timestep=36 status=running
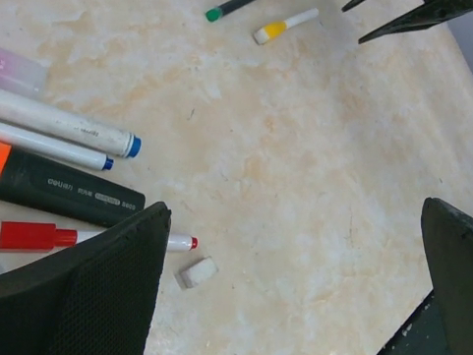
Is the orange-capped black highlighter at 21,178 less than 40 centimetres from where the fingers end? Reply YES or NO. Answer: YES
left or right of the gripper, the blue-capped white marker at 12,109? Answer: left
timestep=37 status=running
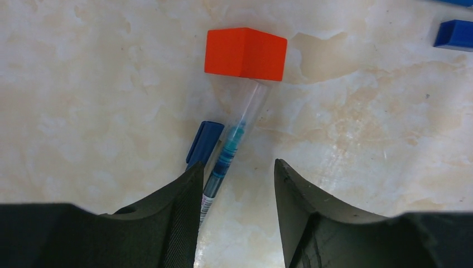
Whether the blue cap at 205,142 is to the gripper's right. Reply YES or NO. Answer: NO
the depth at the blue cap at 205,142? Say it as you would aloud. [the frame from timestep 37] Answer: fifteen centimetres
